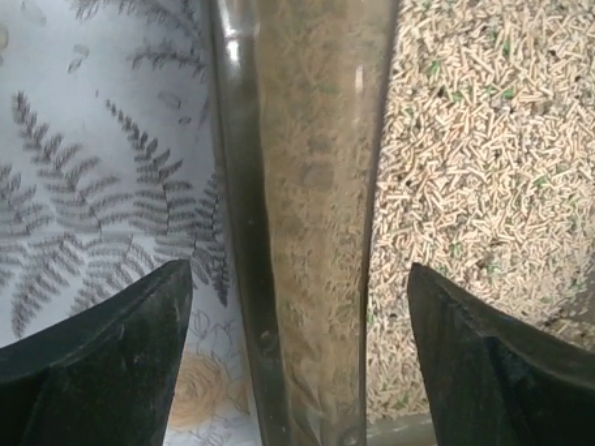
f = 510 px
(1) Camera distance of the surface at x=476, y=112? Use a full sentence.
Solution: Seen from the camera, the surface at x=476, y=112 lies at a depth of 224 mm.
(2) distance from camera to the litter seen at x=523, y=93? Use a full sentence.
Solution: The range from the camera to the litter seen at x=523, y=93 is 230 mm.
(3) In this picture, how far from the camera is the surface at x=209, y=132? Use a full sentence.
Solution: From the look of it, the surface at x=209, y=132 is 199 mm from the camera.
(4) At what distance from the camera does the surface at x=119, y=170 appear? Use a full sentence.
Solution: The z-distance from the camera to the surface at x=119, y=170 is 192 mm.
